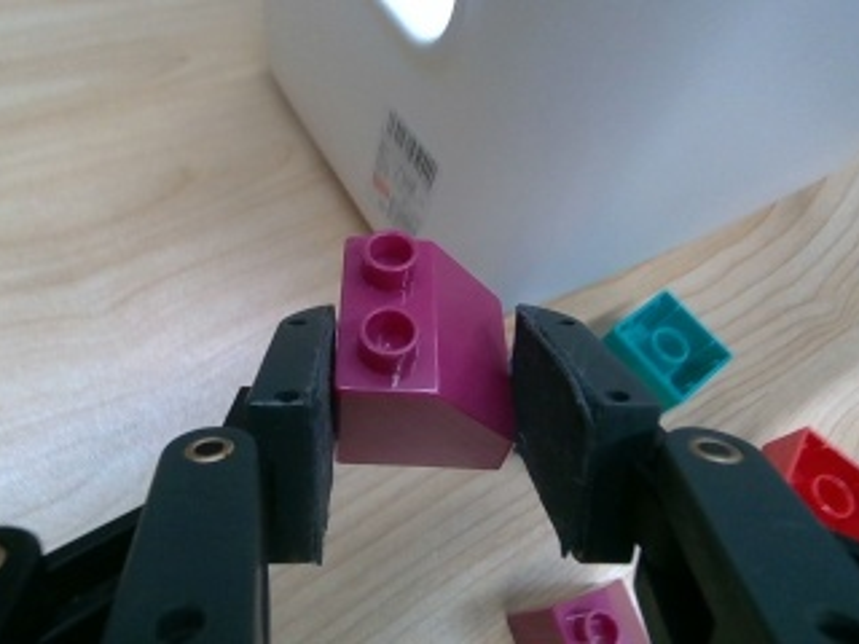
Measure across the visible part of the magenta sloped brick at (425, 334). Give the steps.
Actual span ≈ 4.4 cm
Edges: (425, 240), (425, 465)
Span in pixels = 465 - 240 = 225 px
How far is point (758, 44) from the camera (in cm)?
11.0
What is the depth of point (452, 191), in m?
0.16
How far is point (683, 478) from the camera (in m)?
0.06
